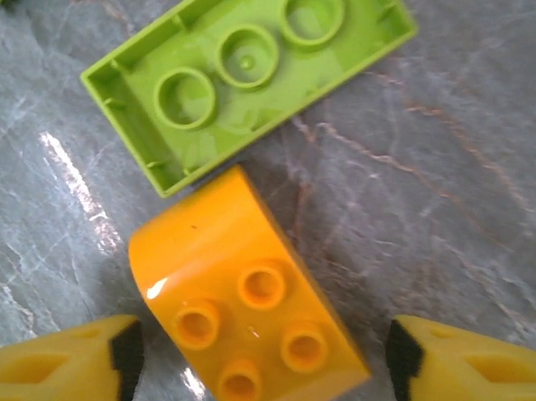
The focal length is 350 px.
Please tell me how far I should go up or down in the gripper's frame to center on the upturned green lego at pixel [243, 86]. 2.4 in up
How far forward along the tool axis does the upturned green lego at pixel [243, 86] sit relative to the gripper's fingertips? around 0.6 in
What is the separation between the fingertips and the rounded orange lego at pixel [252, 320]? around 0.8 in
